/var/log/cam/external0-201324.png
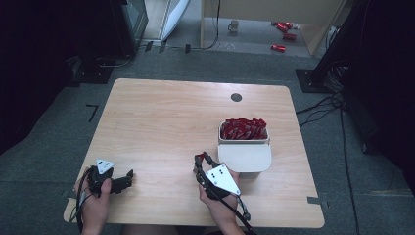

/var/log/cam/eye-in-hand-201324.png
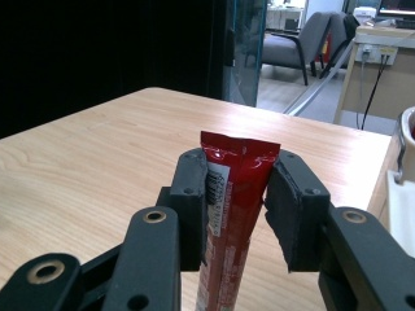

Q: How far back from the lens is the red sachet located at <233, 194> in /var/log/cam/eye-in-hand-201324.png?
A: 0.095 meters.
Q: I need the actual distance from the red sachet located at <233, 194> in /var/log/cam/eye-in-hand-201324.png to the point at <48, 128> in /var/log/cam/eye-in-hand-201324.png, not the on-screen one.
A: 0.440 meters.
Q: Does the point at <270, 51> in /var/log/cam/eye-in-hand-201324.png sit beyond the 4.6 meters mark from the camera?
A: No.
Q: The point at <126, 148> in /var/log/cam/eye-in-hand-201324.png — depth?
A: 0.397 meters.
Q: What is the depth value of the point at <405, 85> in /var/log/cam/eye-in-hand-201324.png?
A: 1.340 meters.
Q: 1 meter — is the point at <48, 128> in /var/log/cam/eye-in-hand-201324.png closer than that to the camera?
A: Yes.
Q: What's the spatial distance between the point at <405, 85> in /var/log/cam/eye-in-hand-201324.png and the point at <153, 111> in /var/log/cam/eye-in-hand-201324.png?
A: 1.369 meters.
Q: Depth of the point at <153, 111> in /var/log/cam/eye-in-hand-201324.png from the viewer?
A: 0.522 meters.
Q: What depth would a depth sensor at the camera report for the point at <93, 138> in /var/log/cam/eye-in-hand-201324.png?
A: 0.424 meters.
